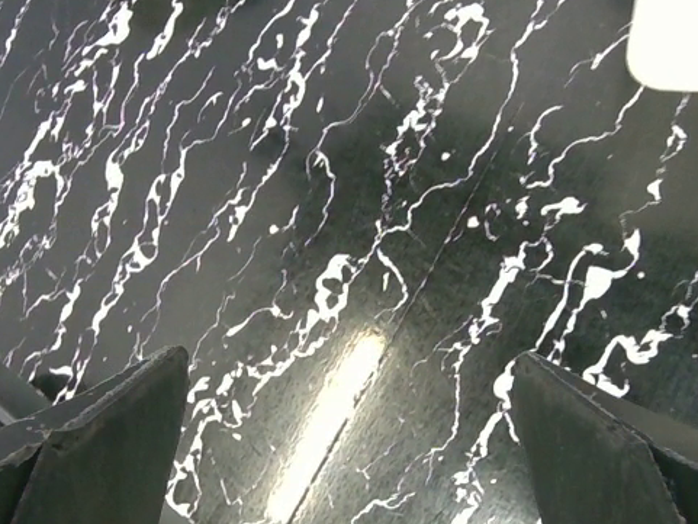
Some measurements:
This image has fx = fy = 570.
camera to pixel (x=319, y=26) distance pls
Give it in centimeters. ~43.0 centimeters
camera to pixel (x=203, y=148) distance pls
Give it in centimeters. ~43.7 centimeters
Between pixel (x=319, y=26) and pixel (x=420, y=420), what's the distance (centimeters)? ~29.2 centimeters
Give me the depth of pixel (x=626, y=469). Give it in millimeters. ~85 millimeters
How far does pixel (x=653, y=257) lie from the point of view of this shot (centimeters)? ~31.3 centimeters
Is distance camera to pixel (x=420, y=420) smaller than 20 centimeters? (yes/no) No
